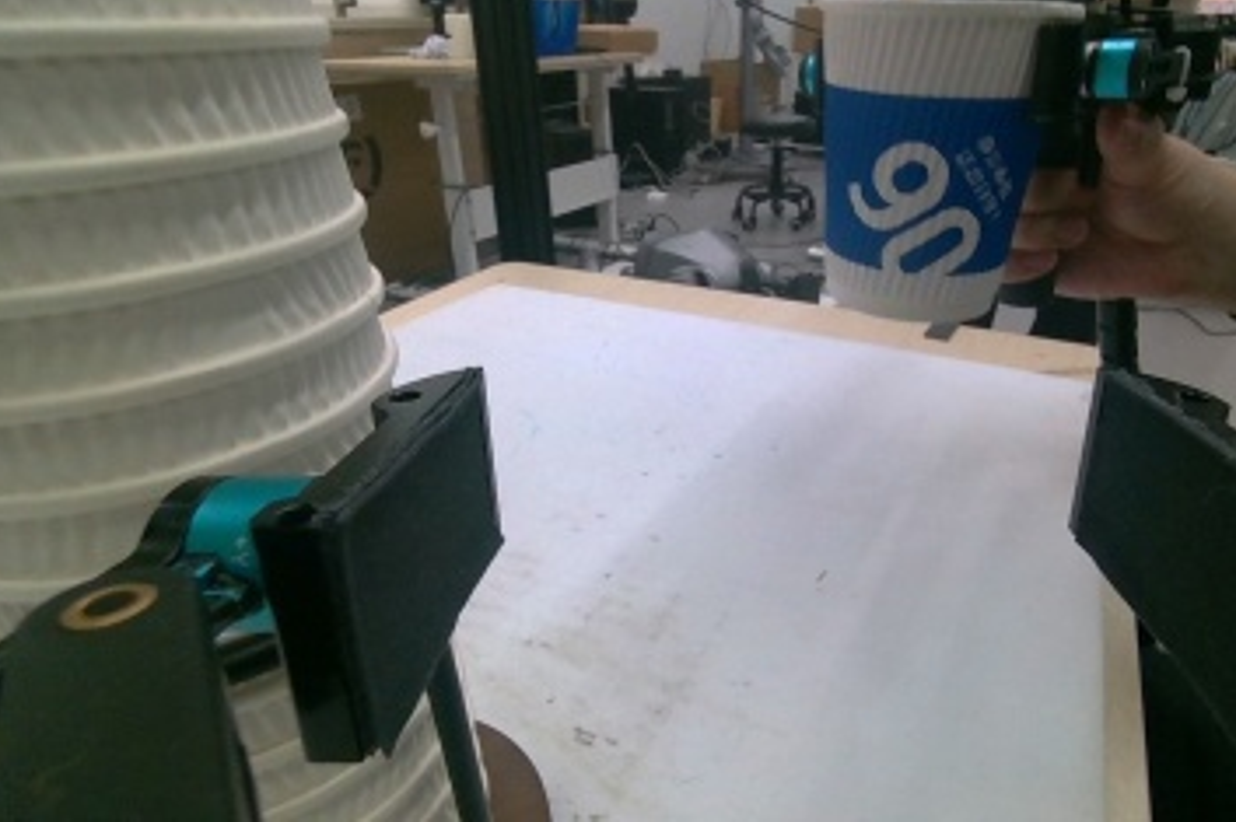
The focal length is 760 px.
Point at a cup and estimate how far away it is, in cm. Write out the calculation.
Position in the image: (933, 131)
Endpoints: (828, 159), (1034, 159)
Span in pixels = 1034 − 828 = 206 px
Real span ≈ 6.0 cm
Distance from the camera = focal length × real span ÷ span in pixels = 760 × 6.0 ÷ 206 = 22.1 cm
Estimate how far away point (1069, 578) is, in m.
0.333
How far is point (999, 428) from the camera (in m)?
0.456
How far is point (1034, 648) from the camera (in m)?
0.296
